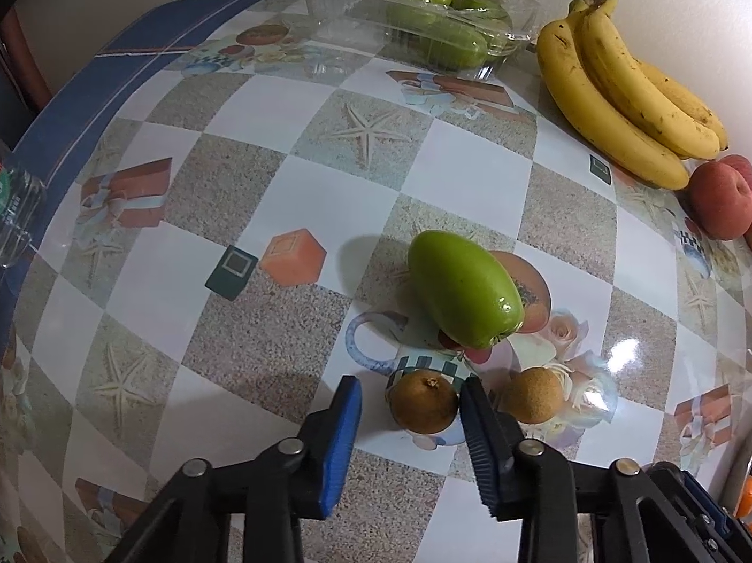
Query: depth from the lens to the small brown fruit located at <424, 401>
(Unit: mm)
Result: 118
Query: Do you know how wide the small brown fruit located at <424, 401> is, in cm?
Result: 2.5
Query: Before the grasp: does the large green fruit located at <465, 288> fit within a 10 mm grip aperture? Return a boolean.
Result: False
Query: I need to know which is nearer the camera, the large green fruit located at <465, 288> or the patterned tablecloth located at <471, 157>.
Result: large green fruit
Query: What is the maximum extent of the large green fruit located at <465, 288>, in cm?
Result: 5.3
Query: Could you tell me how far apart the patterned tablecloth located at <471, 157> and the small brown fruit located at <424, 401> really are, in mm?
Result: 138
